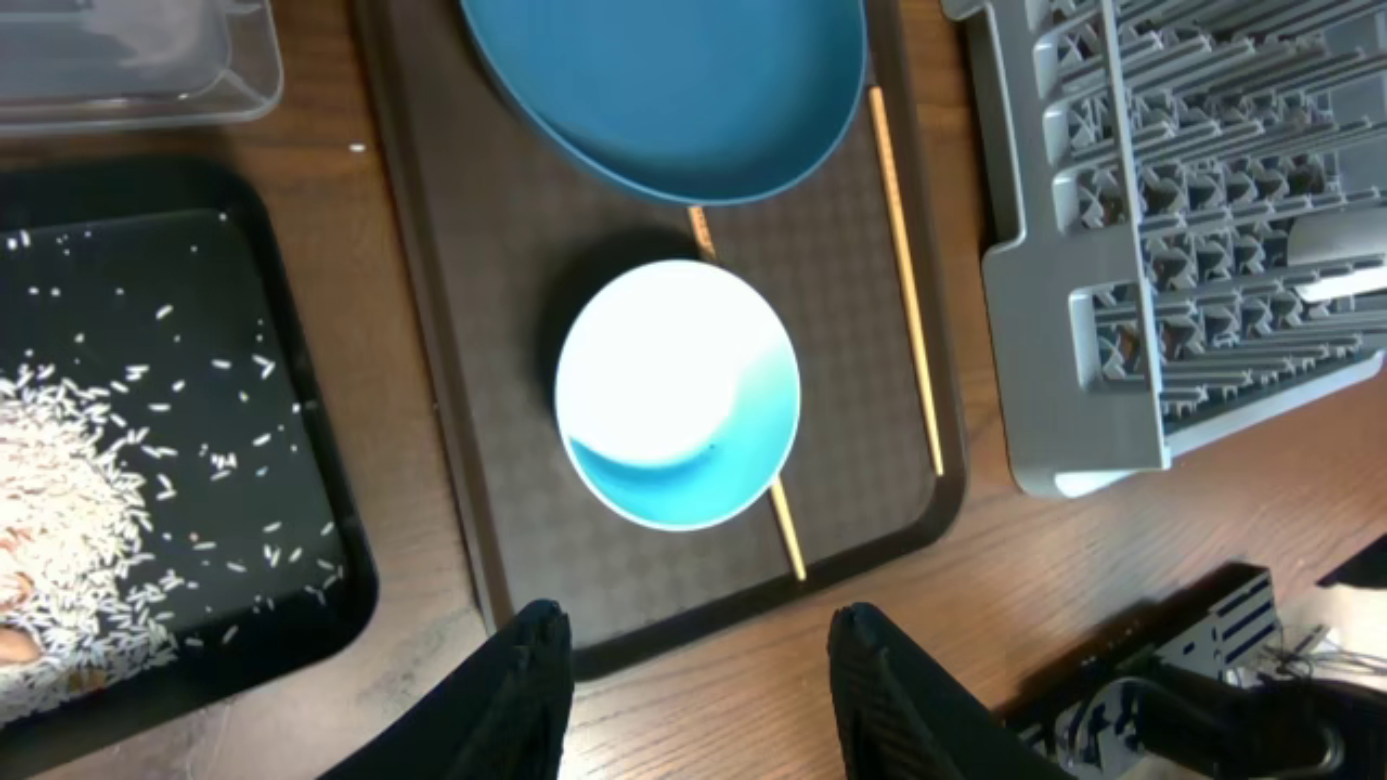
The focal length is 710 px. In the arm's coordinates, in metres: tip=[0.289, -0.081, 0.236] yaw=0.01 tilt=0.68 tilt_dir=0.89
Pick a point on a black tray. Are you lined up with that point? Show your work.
Black tray: at (137, 209)
Spot straight below the gripper: (441, 490)
Offset right in the picture ~ -0.113 m
Offset up in the picture ~ 0.109 m
Picture right, in the arm's axes = (cos(yaw), sin(yaw)) = (cos(0.01), sin(0.01)) = (1.000, 0.010)
Picture up, in the arm's axes = (-sin(yaw), cos(yaw)) = (-0.010, 1.000)
Move = offset right * picture right + offset up * picture up = -0.113 * (1.000, 0.010) + 0.109 * (-0.010, 1.000) = (-0.114, 0.108) m
Goal = tip + move = (0.289, -0.081) + (-0.114, 0.108) = (0.175, 0.027) m
Length of the move = sqrt((-0.114)**2 + 0.108**2) = 0.157 m
Lined up (within 0.02 m)? 0.157 >= 0.02, so no
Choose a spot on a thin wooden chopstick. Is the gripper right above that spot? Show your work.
Thin wooden chopstick: at (705, 237)
Spot straight below the gripper: (441, 490)
Offset right in the picture ~ 0.128 m
Offset up in the picture ~ 0.130 m
Picture right, in the arm's axes = (cos(yaw), sin(yaw)) = (cos(0.01), sin(0.01)) = (1.000, 0.010)
Picture up, in the arm's axes = (-sin(yaw), cos(yaw)) = (-0.010, 1.000)
Move = offset right * picture right + offset up * picture up = 0.128 * (1.000, 0.010) + 0.130 * (-0.010, 1.000) = (0.127, 0.131) m
Goal = tip + move = (0.289, -0.081) + (0.127, 0.131) = (0.416, 0.050) m
Length of the move = sqrt(0.127**2 + 0.131**2) = 0.182 m
Lined up (within 0.02 m)? 0.182 >= 0.02, so no
